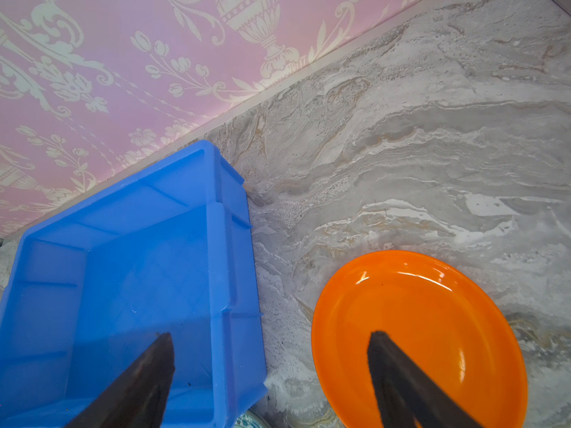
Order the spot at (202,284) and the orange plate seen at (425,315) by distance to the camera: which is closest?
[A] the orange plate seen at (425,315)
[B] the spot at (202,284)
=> A
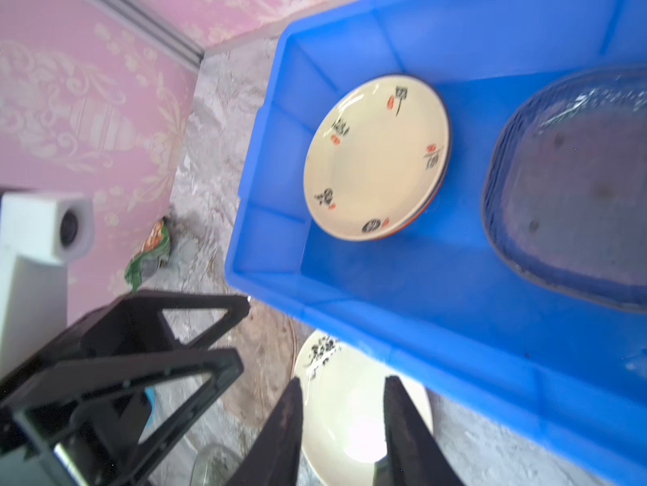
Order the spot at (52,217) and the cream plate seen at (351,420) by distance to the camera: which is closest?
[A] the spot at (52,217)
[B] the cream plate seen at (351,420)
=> A
